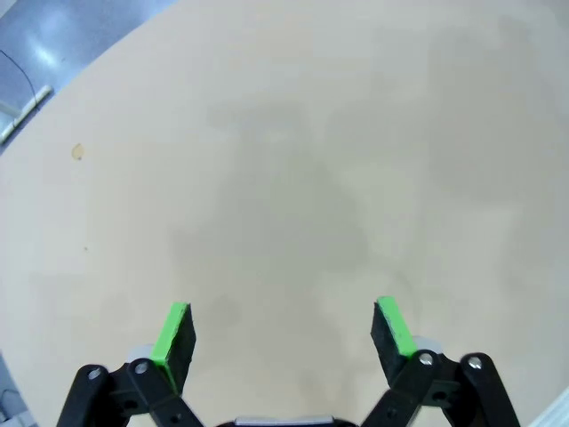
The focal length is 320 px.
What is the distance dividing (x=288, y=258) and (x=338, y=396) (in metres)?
0.124

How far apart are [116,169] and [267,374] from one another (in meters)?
0.231

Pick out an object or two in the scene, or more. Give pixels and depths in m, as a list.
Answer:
- tan tabletop (284, 134): 0.265 m

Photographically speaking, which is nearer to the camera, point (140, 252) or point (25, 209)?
point (140, 252)

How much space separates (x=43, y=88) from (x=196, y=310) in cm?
192.6

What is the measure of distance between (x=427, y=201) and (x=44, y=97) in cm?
196.1

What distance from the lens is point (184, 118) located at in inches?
10.89

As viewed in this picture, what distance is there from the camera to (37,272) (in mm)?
278

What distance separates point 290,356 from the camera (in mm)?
245

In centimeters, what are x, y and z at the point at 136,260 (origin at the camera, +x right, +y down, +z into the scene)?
(-13.1, 3.6, 26.7)

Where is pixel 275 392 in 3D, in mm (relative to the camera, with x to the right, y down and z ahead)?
(-7, 144, 243)

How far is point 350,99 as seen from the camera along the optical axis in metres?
0.262

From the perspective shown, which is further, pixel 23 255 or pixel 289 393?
pixel 23 255

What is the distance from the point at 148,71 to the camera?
288 mm

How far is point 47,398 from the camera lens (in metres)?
0.262

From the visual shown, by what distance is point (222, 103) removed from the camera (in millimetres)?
274

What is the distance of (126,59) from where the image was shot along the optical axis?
0.965ft
